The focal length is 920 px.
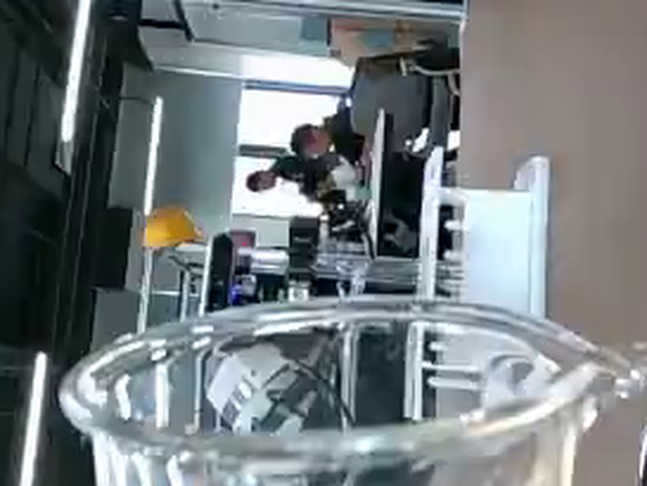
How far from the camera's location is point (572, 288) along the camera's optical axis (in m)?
0.66

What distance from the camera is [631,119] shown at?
0.55 metres

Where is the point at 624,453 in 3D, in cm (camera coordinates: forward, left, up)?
(52.3, -17.6, -12.3)

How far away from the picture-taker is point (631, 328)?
0.53m

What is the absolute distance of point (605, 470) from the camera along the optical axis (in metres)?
0.56

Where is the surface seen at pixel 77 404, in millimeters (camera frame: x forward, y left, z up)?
(114, 29, -19)

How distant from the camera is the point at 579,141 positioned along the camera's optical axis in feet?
2.18

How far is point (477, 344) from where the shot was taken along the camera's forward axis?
135 millimetres

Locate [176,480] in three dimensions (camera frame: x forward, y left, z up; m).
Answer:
(0.100, 0.015, -0.025)

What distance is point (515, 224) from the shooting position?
0.76 meters

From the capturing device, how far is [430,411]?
0.461 feet

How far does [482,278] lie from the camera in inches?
30.14
